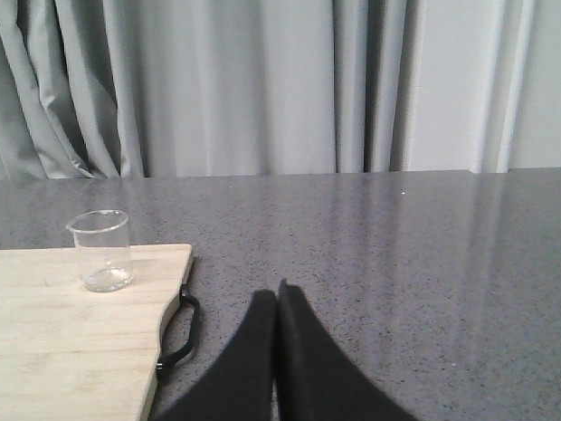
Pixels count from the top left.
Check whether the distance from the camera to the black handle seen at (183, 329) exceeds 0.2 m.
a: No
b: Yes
b
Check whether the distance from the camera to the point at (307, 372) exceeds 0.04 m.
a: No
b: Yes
b
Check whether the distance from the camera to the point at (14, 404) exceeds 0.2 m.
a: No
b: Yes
b
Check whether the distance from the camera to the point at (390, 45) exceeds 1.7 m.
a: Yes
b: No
b
